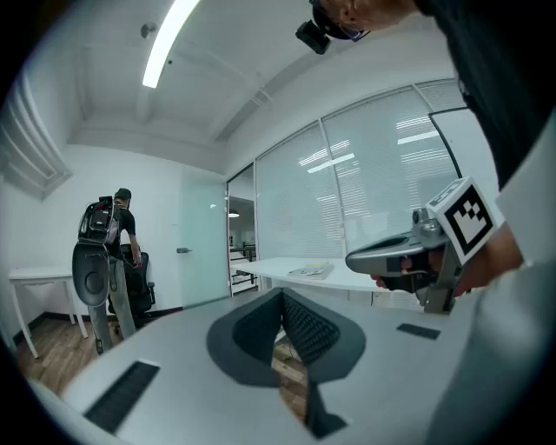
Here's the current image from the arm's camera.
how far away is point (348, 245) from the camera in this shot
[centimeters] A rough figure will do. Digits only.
94
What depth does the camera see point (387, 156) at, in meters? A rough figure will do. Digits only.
0.75
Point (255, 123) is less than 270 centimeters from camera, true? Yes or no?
yes
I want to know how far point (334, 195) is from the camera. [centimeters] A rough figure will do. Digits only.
104
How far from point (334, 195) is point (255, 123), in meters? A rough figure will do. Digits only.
1.81
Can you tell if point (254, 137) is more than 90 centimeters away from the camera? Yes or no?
yes
